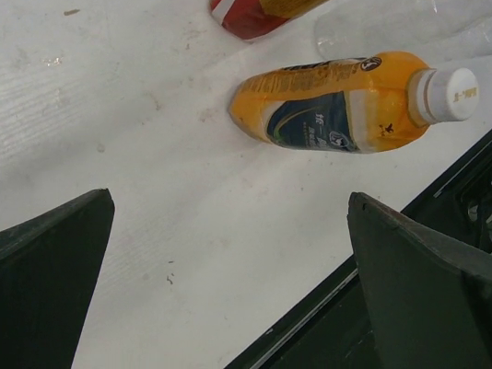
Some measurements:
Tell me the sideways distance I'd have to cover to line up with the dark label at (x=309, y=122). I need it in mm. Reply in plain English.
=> Centering the tool tip on the dark label at (x=309, y=122) calls for a sideways translation of 51 millimetres to the right.
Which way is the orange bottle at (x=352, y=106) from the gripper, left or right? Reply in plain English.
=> In this image, the orange bottle at (x=352, y=106) sits on the gripper's right.
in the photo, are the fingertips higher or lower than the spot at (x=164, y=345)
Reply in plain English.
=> In the photo, the fingertips appear higher than the spot at (x=164, y=345).
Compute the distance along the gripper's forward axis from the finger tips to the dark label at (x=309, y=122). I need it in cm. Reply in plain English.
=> The forward distance from the fingertips along the approach axis to the dark label at (x=309, y=122) is 11.9 centimetres.
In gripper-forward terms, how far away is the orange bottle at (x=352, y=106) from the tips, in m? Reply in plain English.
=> The approach depth from the fingertips to the orange bottle at (x=352, y=106) is about 0.099 metres.
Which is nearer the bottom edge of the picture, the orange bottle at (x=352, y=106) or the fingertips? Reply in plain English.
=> The fingertips are nearer the bottom of the picture than the orange bottle at (x=352, y=106).
